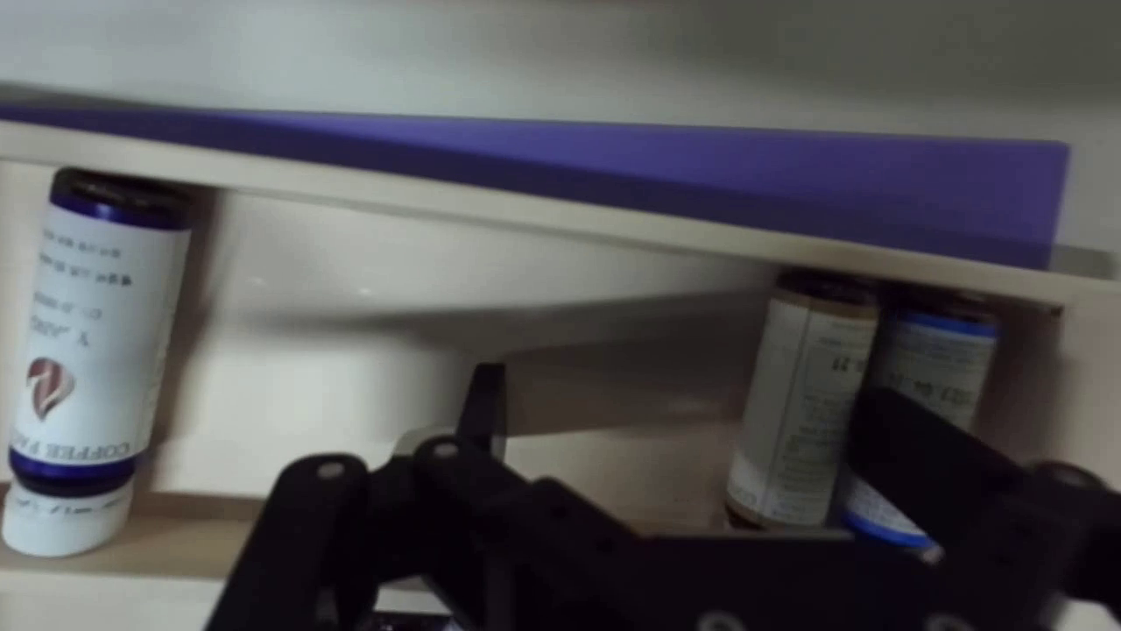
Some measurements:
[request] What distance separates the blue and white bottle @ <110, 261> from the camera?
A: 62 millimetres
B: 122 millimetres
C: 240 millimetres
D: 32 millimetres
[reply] B: 122 millimetres
